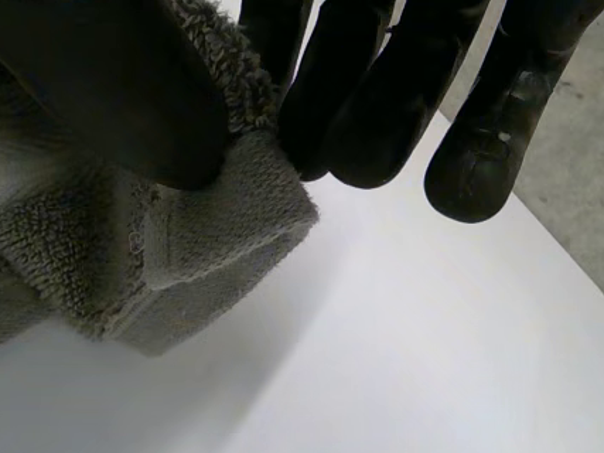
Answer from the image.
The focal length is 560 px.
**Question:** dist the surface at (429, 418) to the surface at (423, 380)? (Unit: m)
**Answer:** 0.021

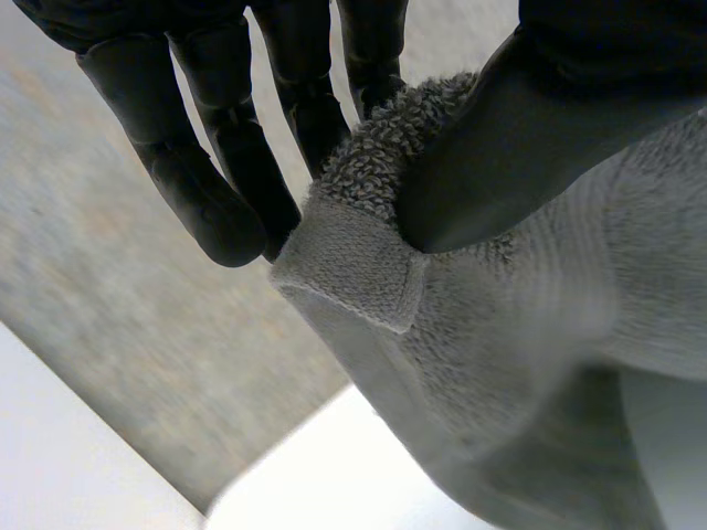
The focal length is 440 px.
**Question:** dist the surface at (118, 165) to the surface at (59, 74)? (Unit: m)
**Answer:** 0.125

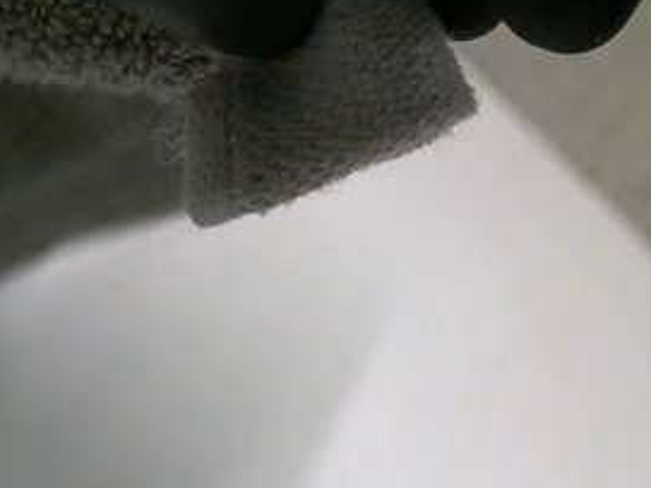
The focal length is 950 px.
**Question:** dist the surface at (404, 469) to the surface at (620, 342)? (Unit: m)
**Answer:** 0.240

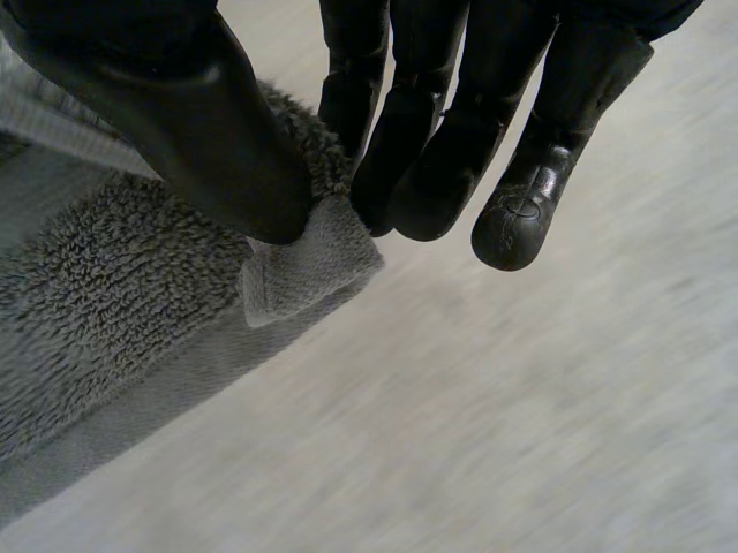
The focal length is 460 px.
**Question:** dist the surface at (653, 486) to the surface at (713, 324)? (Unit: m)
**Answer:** 0.222

